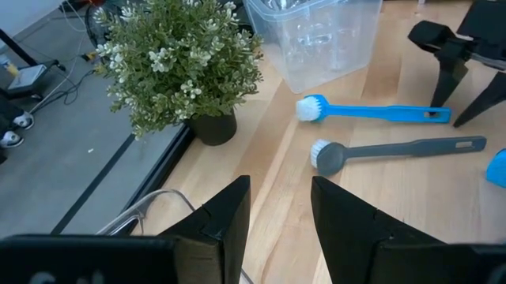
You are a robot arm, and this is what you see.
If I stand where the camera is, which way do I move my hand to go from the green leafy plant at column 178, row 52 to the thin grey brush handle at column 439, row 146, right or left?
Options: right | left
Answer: right
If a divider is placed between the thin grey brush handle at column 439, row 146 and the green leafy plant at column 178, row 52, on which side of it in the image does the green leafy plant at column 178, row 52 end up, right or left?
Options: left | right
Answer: left
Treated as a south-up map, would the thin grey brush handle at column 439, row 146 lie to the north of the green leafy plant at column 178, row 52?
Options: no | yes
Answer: yes
